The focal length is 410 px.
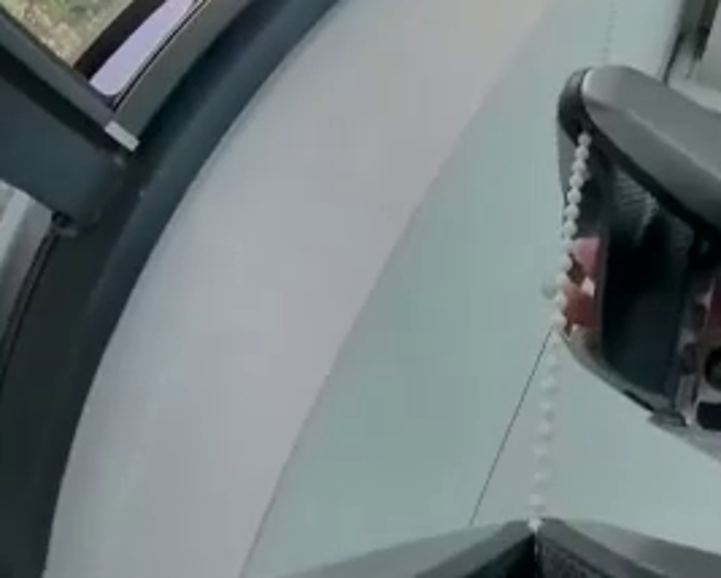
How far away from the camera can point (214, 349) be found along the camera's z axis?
305 millimetres

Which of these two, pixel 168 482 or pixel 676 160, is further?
pixel 168 482

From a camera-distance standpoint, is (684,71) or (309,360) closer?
(309,360)

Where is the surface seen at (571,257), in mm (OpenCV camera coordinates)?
(81, -14, 147)

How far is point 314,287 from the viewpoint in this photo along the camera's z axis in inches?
10.98

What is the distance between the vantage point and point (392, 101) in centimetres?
30.9

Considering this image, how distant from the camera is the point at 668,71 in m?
1.260

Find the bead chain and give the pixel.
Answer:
(546, 419)

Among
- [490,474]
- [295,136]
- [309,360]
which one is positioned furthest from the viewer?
[490,474]

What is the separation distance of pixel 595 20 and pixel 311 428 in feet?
1.622

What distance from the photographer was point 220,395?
29.0 cm

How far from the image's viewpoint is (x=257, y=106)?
15.27 inches

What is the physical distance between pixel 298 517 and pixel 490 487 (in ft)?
2.903

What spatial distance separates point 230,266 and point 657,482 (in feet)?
5.449

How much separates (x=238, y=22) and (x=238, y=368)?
32.1 cm

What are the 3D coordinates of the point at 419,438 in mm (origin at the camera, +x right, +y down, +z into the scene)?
(55, 157, 416)

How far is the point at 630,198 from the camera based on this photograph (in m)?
0.133

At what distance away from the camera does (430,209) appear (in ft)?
0.895
